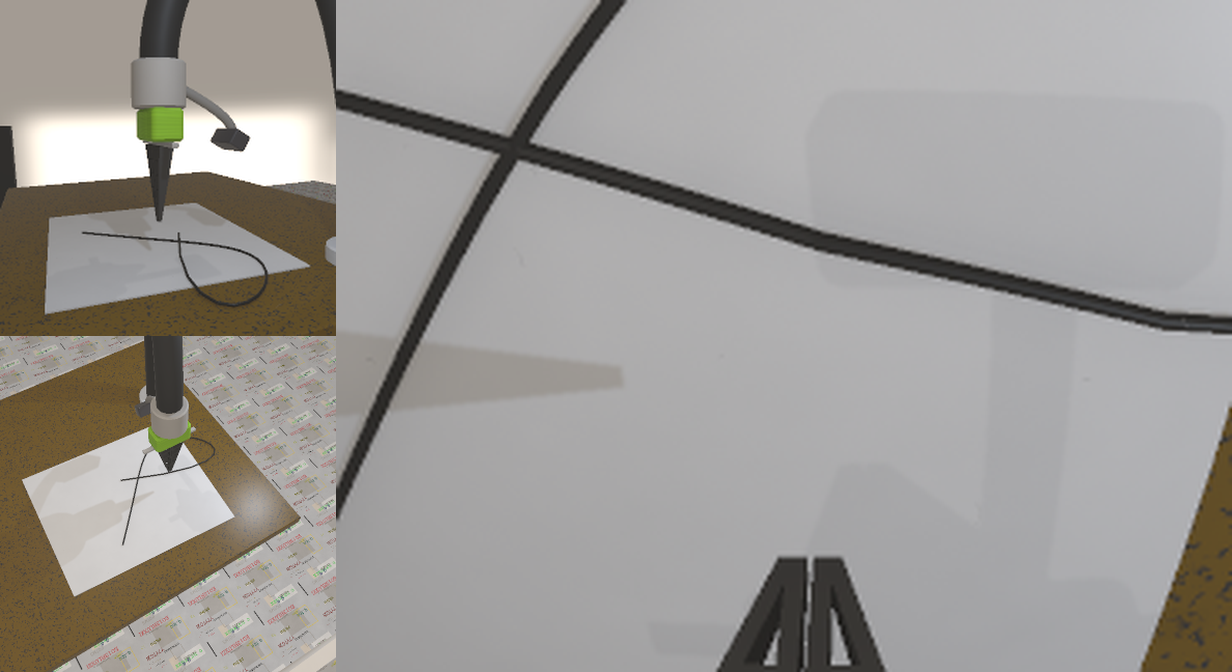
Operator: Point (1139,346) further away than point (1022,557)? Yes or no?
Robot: no
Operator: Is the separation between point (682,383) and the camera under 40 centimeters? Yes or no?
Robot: yes
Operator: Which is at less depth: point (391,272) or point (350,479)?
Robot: point (391,272)
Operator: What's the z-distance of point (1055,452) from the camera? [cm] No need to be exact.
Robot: 19
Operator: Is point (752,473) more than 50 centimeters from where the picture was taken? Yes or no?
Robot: no
